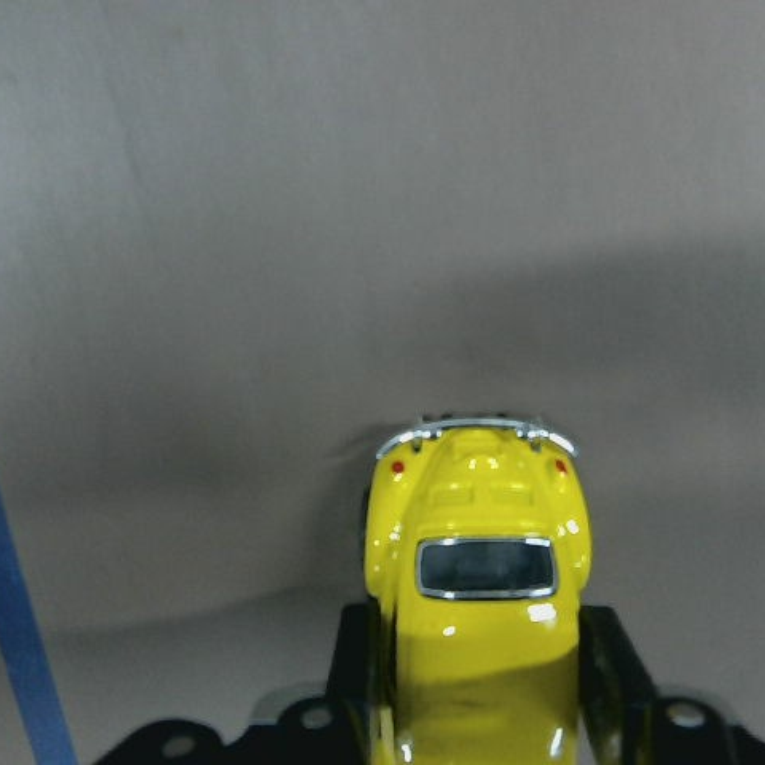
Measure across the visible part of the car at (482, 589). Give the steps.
Real size ~ 4.2 cm
Edge pixels: (369, 591), (582, 589)
Size in pixels = sqrt((582 - 369)**2 + (591 - 589)**2) = 213 px
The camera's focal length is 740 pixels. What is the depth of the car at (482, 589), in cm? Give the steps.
Distance from the camera = focal length * real size / size in pixels = 740 * 4.2 / 213 = 14.6 cm
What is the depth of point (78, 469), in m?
0.163
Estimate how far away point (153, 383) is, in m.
0.159
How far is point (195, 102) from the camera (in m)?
0.147
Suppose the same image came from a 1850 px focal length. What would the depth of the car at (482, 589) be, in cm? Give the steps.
Distance from the camera = focal length * real size / size in pixels = 1850 * 4.2 / 213 = 36.5 cm
